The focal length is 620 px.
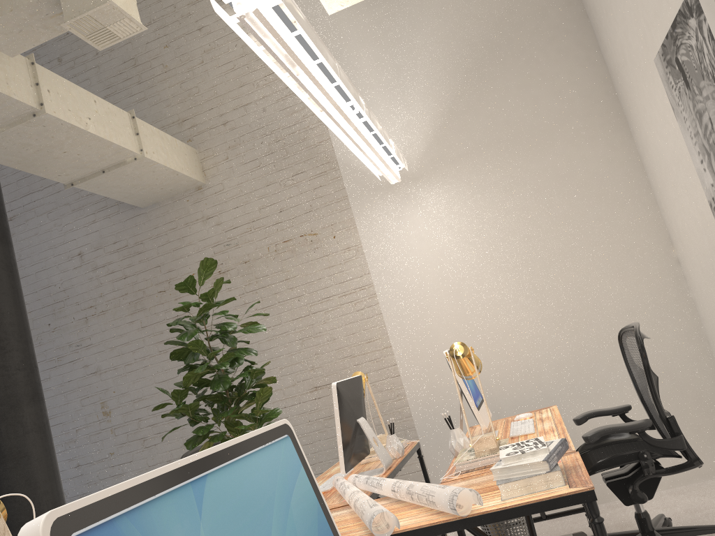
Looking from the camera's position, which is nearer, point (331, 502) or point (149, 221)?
point (331, 502)

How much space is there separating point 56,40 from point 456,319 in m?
4.22

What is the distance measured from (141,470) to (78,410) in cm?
75

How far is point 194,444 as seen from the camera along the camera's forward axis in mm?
2189

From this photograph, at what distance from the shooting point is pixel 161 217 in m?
5.01

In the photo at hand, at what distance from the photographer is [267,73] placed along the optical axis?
4.86 meters

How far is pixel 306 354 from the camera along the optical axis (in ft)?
15.1

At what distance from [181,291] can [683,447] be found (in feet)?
7.25

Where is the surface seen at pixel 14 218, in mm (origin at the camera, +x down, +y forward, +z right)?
(-511, 5383, -2984)

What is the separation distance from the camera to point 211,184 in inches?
193

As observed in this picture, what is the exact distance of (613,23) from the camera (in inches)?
147

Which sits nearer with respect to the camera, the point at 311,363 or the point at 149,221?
the point at 311,363

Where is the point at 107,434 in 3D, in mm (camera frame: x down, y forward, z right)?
(1263, 4984, -2009)

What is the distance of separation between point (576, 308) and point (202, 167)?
3.02 meters

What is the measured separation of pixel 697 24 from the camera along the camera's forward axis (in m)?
2.48

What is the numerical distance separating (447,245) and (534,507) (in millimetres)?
2738

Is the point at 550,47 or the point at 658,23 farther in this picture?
the point at 550,47

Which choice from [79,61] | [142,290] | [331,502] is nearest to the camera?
[331,502]

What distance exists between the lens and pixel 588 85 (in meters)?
4.23

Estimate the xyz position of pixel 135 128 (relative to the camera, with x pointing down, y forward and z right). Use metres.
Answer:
(-0.99, 4.11, -1.47)

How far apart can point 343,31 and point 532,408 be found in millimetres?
3097

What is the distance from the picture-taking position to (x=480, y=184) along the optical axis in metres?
4.37

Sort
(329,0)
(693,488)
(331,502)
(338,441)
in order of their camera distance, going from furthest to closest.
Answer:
(693,488), (329,0), (338,441), (331,502)
